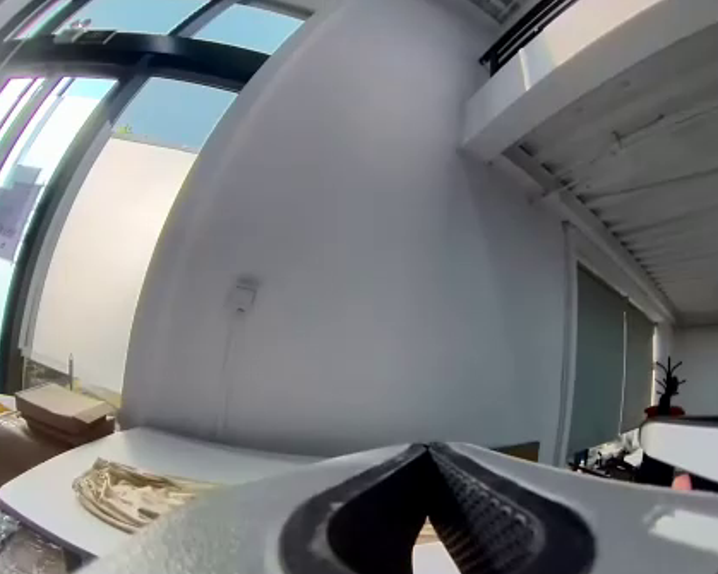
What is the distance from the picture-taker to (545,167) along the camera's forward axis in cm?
153.6

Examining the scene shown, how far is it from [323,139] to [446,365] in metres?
1.181

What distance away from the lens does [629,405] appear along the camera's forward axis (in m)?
1.952

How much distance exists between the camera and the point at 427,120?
4.485 ft

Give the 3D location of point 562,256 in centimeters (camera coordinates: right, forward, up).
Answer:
(149.9, 155.7, 28.0)

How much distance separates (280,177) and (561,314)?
1861 mm

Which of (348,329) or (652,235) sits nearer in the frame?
(348,329)

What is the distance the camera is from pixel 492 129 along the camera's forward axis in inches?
47.34

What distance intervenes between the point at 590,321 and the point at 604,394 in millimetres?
866

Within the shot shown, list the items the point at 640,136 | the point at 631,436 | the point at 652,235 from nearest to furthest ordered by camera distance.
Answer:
the point at 640,136, the point at 652,235, the point at 631,436

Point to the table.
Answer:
(43, 487)

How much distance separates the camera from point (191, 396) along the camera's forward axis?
31.87 inches

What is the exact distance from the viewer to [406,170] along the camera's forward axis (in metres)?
1.246

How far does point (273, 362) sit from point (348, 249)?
1.717 ft

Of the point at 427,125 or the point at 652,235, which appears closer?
the point at 427,125

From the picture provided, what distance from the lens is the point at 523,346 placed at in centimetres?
126.2

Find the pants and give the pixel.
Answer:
(122, 490)

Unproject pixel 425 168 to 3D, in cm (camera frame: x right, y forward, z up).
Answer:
(32.5, 128.6, 62.9)

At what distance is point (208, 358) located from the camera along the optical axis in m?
0.859
